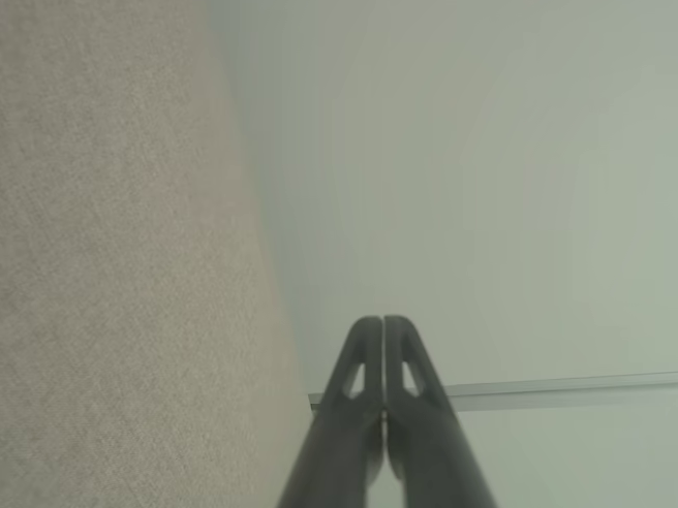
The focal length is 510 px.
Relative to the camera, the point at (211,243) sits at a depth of 29 cm.
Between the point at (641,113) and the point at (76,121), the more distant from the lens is the point at (641,113).
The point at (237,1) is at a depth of 65 cm.
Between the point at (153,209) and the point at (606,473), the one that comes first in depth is the point at (153,209).
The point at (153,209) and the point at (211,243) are 6 cm apart.
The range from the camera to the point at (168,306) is 23 cm.
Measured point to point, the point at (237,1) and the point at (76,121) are 53 cm apart.
